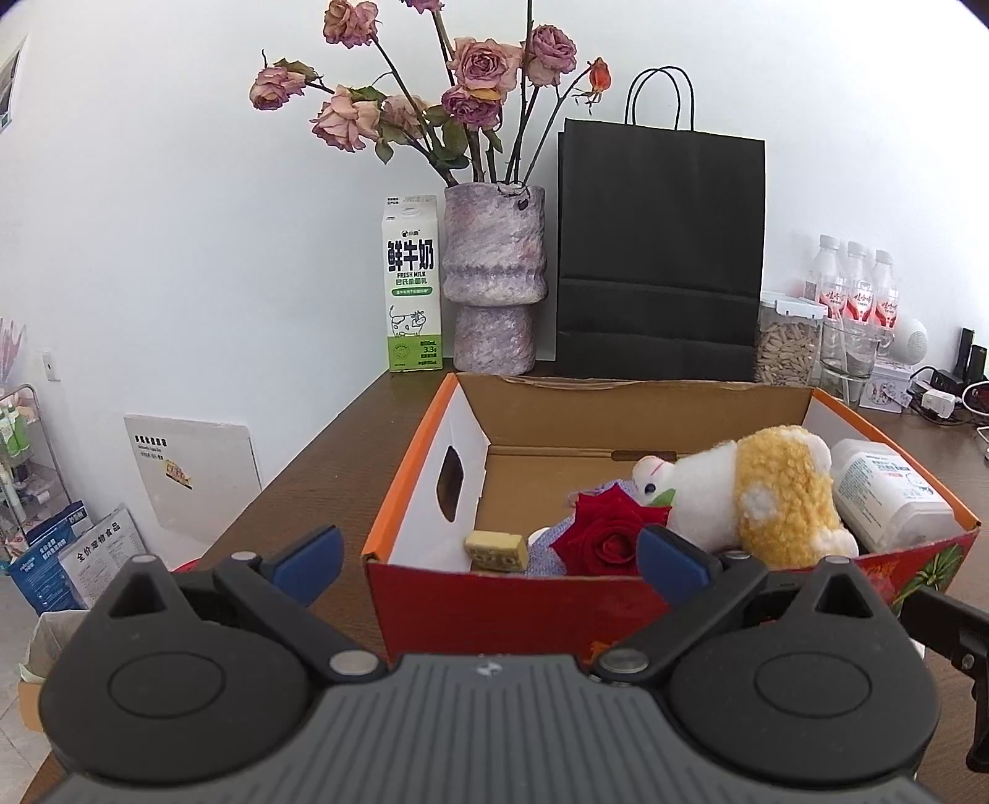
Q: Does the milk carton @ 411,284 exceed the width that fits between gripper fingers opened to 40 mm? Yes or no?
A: yes
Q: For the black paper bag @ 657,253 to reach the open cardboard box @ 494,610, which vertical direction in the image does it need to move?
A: down
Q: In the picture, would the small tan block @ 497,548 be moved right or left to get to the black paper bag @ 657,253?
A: right
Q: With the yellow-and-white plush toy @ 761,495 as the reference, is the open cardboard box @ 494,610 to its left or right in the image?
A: left
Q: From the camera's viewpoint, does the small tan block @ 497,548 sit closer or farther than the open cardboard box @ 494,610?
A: farther
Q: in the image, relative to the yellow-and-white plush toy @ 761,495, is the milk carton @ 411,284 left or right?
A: left
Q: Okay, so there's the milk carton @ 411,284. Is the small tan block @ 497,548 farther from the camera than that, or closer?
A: closer
